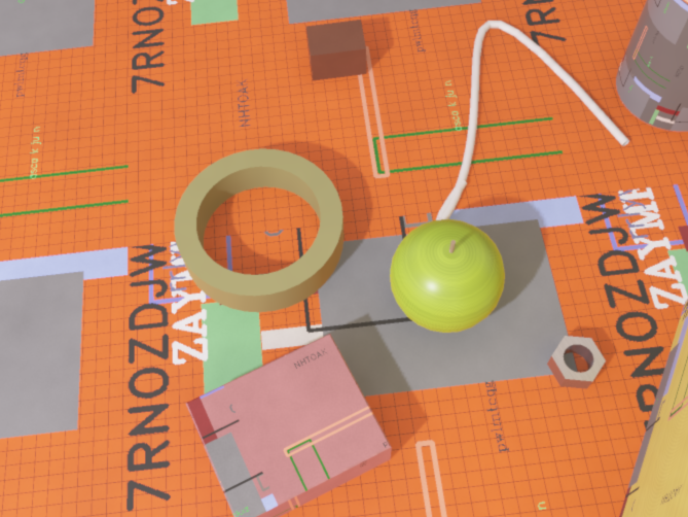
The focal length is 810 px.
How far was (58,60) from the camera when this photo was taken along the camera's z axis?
0.583 metres

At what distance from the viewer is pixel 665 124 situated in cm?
52.9

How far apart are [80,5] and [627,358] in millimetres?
462

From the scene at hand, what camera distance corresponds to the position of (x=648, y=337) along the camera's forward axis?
473 millimetres

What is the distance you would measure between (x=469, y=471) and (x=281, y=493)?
0.105m

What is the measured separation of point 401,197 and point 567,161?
11.2 centimetres

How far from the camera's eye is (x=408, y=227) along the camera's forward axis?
51.1 centimetres

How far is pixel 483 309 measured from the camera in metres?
0.442

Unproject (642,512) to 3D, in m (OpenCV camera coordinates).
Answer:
(0.141, 0.119, 0.383)

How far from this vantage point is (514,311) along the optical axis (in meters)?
0.483

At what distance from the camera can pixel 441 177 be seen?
527mm

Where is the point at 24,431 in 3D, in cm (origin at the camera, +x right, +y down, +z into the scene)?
(-18.3, 9.8, 45.7)

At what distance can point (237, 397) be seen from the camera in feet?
1.421

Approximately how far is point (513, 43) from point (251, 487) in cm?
35.9

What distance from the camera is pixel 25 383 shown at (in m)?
0.470

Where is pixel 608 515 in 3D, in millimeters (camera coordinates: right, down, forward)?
(139, 135, 428)

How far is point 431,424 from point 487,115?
21.8 centimetres

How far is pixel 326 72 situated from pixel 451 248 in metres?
0.194
